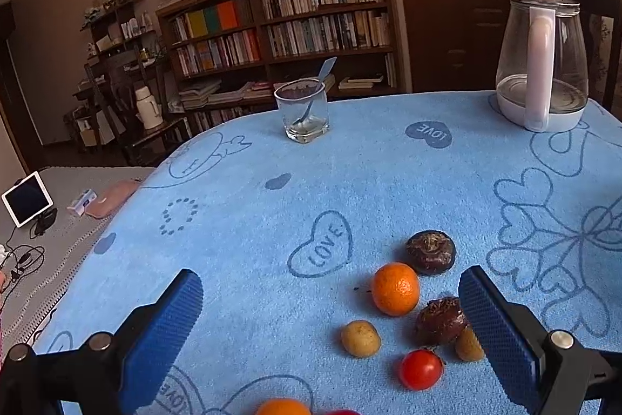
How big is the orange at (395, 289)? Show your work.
Physical span ≈ 3.4 cm
Edges: (371, 289), (419, 289)
Span in the image = 419 − 371 = 48 px
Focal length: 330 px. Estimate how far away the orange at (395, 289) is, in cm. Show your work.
Distance from the camera = focal length × physical span ÷ span in the image = 330 × 3.4 ÷ 48 = 23.4 cm
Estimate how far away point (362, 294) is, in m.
0.254
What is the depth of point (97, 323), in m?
0.241
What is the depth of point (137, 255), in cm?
31.7
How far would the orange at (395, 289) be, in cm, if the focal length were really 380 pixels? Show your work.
Distance from the camera = focal length × physical span ÷ span in the image = 380 × 3.4 ÷ 48 = 26.9 cm
